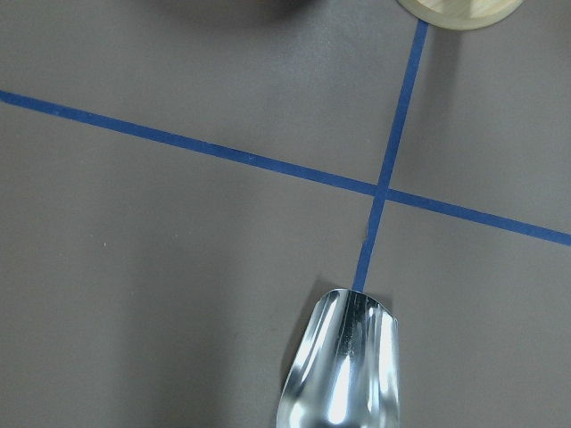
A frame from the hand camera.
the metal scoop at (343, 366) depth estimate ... 13.1 inches
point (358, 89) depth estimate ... 14.3 inches
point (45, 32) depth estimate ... 13.9 inches
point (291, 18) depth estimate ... 14.3 inches
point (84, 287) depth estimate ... 13.7 inches
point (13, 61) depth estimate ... 13.8 inches
